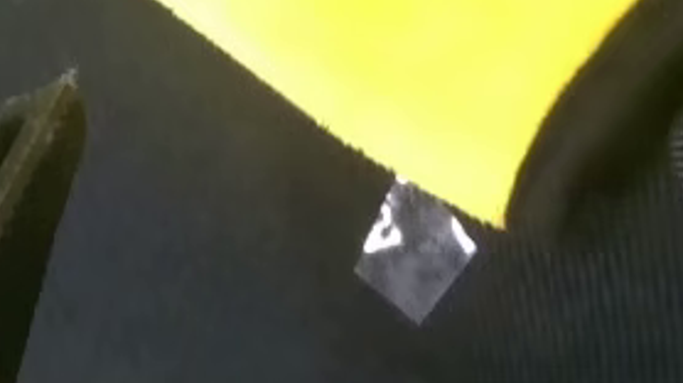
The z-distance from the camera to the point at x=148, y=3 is 6.7 inches.
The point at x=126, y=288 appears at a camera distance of 7.9 inches.
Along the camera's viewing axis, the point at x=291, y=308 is 7.0 inches out.
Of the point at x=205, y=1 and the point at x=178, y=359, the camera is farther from the point at x=178, y=359.
